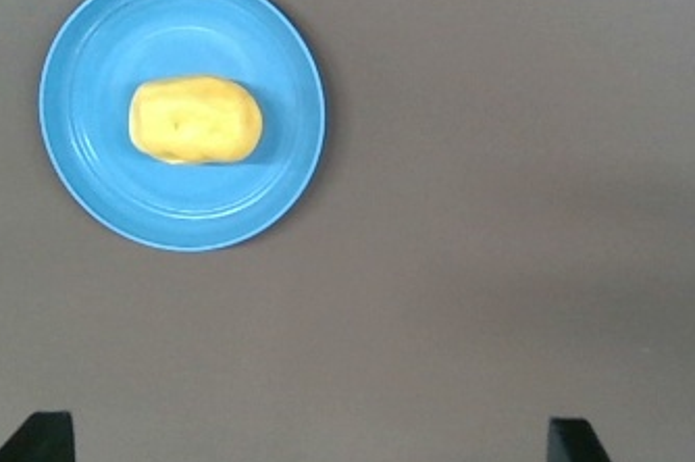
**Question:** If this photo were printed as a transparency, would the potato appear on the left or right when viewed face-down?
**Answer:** Right.

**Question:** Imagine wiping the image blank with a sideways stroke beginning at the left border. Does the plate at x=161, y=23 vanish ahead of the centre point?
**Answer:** Yes.

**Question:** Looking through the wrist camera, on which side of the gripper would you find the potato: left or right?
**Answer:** Left.

